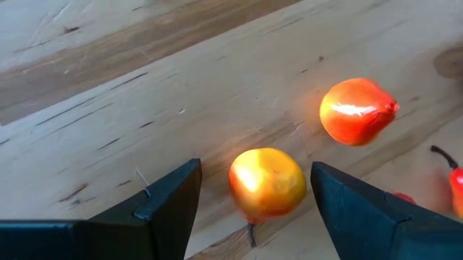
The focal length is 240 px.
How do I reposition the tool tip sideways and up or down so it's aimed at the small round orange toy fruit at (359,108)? Shift 3.7 cm to the right and 3.4 cm up.
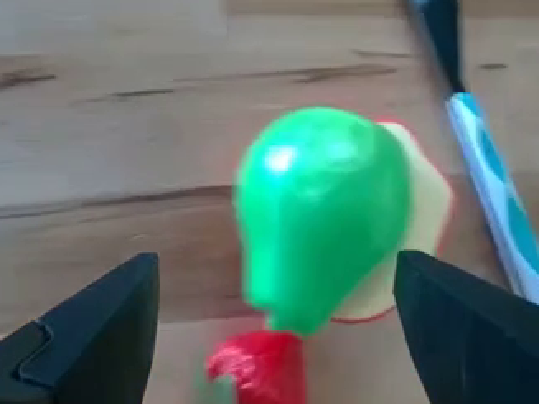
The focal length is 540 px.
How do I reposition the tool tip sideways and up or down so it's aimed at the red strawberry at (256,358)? Shift 0.5 cm to the left and 4.6 cm down.
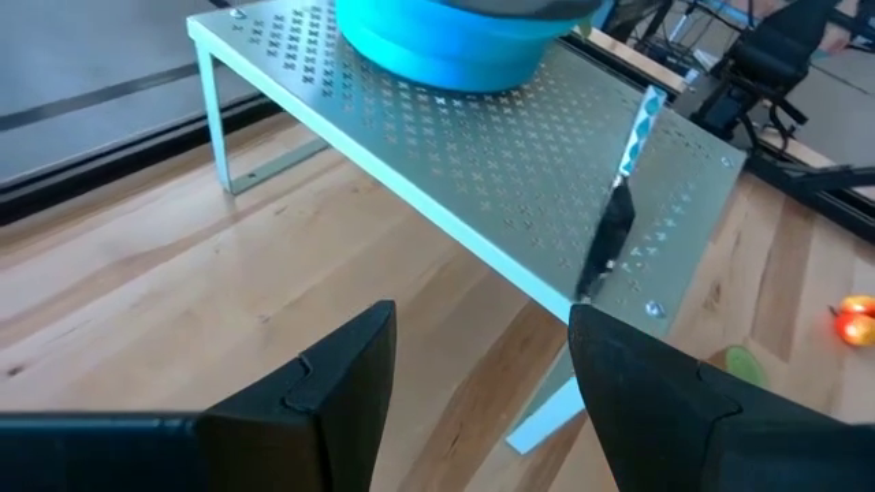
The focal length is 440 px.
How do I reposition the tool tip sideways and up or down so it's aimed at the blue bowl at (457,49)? Shift 0.2 cm to the left and 7.5 cm up.
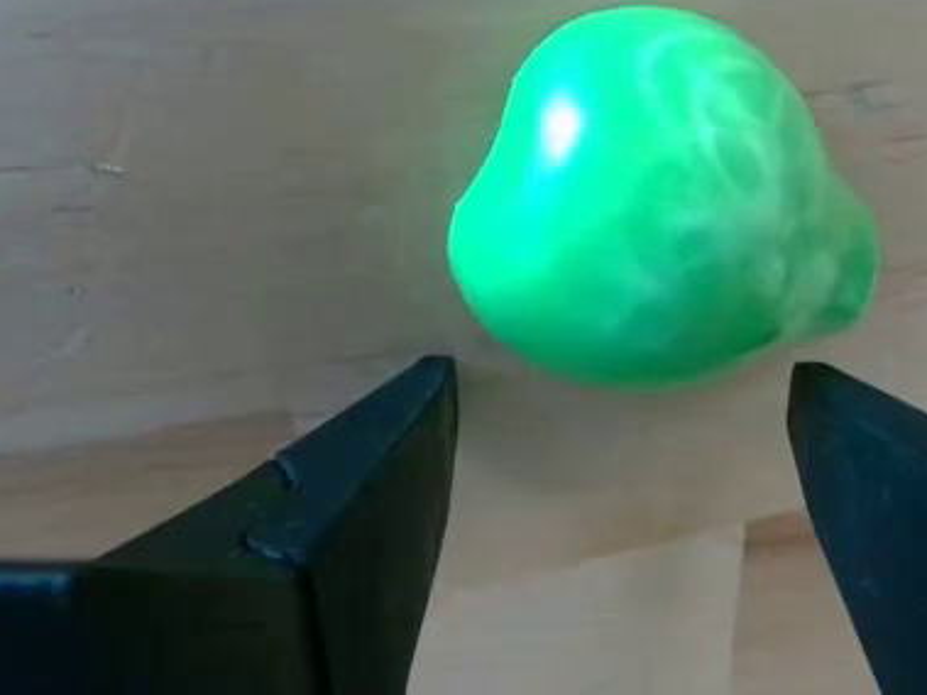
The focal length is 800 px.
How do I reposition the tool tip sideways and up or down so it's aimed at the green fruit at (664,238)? Shift 0.2 cm to the right and 3.0 cm up.
